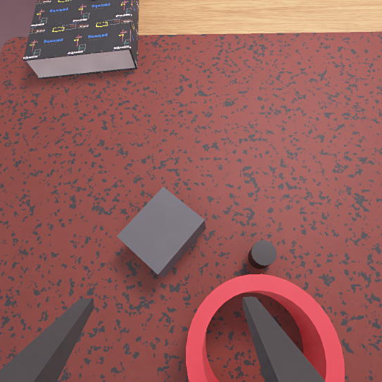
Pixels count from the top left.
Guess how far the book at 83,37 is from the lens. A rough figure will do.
32 centimeters
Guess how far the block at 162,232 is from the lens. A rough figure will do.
22 centimeters
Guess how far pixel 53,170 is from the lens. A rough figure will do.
29 centimeters
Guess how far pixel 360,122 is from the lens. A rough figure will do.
28 centimeters
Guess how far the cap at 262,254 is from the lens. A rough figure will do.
21 centimeters
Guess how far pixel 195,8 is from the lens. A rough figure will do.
37 centimeters
